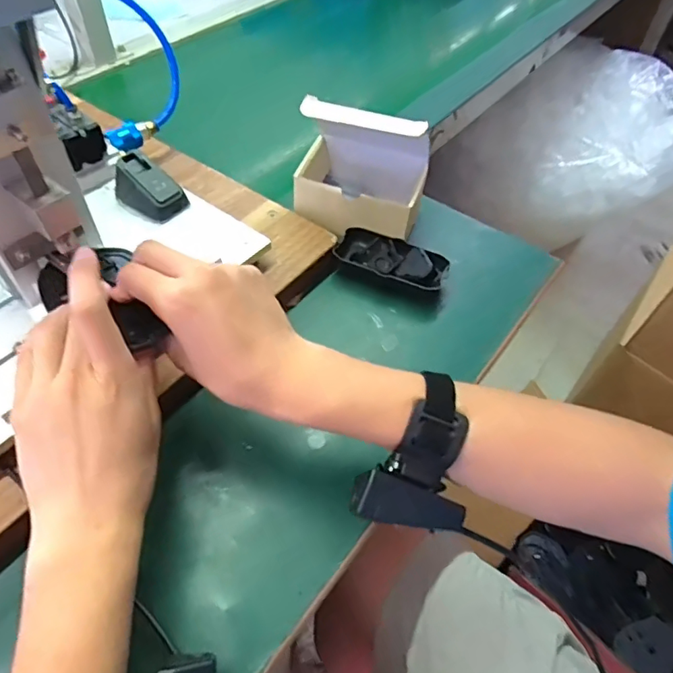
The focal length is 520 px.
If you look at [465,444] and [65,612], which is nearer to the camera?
[65,612]

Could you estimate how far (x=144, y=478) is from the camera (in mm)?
310

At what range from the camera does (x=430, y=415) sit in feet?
1.060

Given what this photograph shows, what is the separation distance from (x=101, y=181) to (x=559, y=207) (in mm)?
1005

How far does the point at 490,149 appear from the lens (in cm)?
117.6

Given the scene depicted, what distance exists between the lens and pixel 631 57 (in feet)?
3.910

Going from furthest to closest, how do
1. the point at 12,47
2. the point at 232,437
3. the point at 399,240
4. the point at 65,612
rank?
the point at 399,240
the point at 232,437
the point at 12,47
the point at 65,612

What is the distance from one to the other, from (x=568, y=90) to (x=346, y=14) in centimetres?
51.0

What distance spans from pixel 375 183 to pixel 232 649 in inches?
18.00

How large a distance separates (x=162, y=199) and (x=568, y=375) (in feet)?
3.932

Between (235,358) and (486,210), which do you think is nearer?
(235,358)

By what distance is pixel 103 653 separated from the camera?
263 mm

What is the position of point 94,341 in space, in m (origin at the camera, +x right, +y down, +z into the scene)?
(-0.136, 0.003, 0.293)

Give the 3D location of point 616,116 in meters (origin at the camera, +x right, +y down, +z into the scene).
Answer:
(0.632, -0.496, 1.179)

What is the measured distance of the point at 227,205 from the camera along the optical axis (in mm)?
551

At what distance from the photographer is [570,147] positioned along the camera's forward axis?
1.161 metres

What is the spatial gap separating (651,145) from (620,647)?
98.6 centimetres

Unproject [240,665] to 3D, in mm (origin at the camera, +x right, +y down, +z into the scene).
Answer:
(-59, 203, 322)

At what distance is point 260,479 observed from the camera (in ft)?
1.314

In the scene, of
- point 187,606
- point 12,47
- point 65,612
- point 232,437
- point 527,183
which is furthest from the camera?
point 527,183

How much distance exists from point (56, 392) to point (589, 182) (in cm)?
108.2

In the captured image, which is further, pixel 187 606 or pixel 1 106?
pixel 187 606

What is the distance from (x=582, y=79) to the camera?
3.796 feet
